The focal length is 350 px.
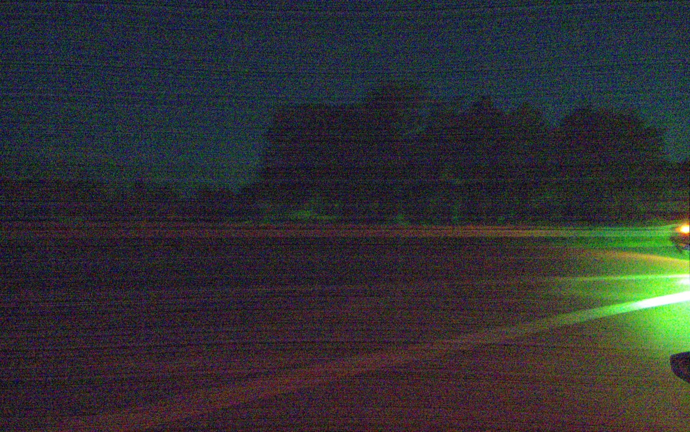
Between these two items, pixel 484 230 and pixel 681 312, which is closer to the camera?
pixel 681 312

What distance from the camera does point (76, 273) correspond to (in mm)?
7695

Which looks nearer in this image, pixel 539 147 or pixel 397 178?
pixel 397 178

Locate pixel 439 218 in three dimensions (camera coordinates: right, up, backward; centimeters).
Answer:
(1047, 3, -4044)

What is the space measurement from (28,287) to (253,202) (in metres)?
31.9

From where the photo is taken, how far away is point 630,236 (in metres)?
20.4

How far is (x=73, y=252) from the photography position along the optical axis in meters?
11.1

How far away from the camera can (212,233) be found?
1389 centimetres

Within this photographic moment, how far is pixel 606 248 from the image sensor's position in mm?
16855

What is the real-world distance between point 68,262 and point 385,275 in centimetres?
801

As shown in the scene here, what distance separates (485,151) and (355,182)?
14.1 meters

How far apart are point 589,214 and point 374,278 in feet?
153

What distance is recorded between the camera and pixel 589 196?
160 feet

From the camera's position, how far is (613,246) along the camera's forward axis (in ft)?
58.9

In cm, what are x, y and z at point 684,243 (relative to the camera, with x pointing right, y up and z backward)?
(1168, -82, -1228)

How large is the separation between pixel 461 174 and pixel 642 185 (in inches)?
805

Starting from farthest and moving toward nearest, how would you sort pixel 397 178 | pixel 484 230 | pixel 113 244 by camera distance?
pixel 397 178
pixel 484 230
pixel 113 244

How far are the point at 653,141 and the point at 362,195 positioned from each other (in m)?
33.0

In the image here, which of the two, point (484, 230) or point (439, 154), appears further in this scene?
point (439, 154)

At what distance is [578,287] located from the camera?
7463 millimetres

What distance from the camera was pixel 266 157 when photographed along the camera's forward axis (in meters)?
35.9

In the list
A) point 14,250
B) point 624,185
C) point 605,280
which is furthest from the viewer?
point 624,185

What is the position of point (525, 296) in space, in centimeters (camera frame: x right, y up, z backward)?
(328, -138, -652)
